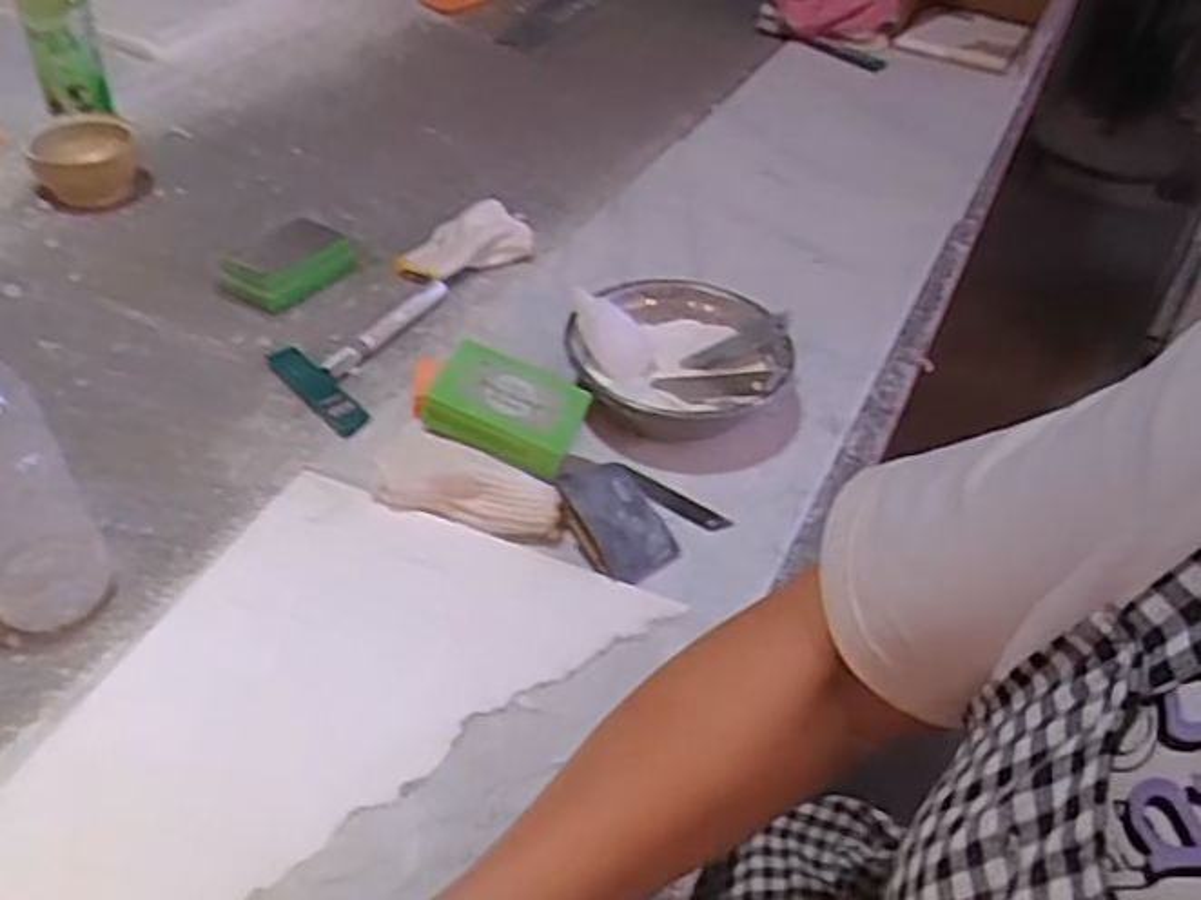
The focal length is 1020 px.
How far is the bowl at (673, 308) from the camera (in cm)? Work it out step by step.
Endpoints: (566, 352), (792, 348)
Actual span ≈ 16.9 cm
Span in pixels = sqrt((792 - 566)^2 + (352 - 348)^2) = 226 px
Depth = focal length * actual span / span in pixels = 1020 * 16.9 / 226 = 76.3 cm
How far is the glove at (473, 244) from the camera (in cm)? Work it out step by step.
Endpoints: (395, 262), (534, 232)
Actual span ≈ 12.7 cm
Span in pixels = sqrt((534 - 395)^2 + (262 - 232)^2) = 142 px
Depth = focal length * actual span / span in pixels = 1020 * 12.7 / 142 = 91.2 cm
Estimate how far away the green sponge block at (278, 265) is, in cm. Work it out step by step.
Endpoints: (232, 296), (341, 232)
Actual span ≈ 10.7 cm
Span in pixels = sqrt((341 - 232)^2 + (296 - 232)^2) = 126 px
Depth = focal length * actual span / span in pixels = 1020 * 10.7 / 126 = 86.6 cm
